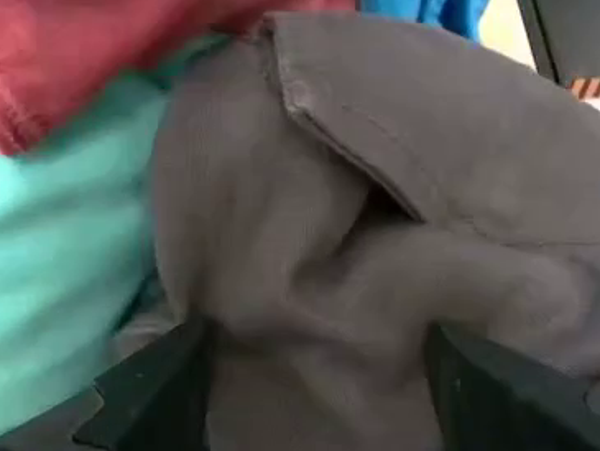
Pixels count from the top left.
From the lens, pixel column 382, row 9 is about 13.3 cm away.
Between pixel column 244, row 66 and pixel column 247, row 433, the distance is 7.2 cm.
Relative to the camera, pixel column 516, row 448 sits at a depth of 7.2 cm.
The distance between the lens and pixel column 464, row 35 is 15.4 cm.
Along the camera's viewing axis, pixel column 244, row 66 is 10.7 cm out.
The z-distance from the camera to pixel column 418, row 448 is 9.6 cm.
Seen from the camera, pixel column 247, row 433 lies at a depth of 9.9 cm.
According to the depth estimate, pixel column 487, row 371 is 7.9 cm from the camera.
